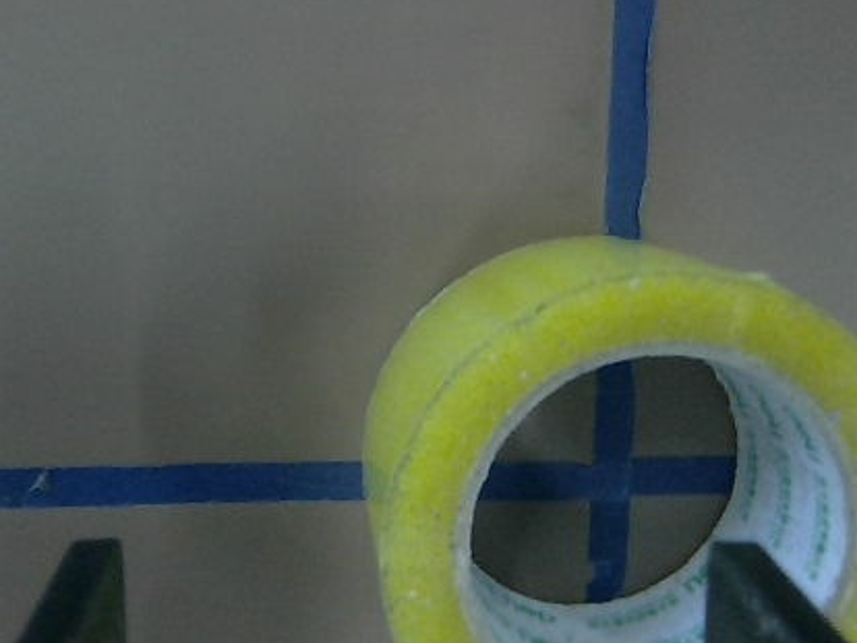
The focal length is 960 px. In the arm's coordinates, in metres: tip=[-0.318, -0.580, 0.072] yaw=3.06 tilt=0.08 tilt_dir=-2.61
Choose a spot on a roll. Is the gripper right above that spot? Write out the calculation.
Roll: pixel (831, 488)
Where the gripper would land: (388, 506)
Offset right in the picture ≈ 0.095 m
Offset up in the picture ≈ -0.004 m
Picture right, in the arm's axes = (cos(yaw), sin(yaw)) = (cos(3.06), sin(3.06)) = (-0.997, 0.082)
Picture up, in the arm's axes = (-sin(yaw), cos(yaw)) = (-0.082, -0.997)
Move = offset right · picture right + offset up · picture up = 0.095 · (-0.997, 0.082) + (-0.004) · (-0.082, -0.997) = (-0.094, 0.012) m
Goal = tip + move = (-0.318, -0.580) + (-0.094, 0.012) = (-0.412, -0.568) m
Distance to move = √((-0.094)² + 0.012²) = 0.095 m
Lined up (within 0.02 m)? 0.095 ≥ 0.02, so no
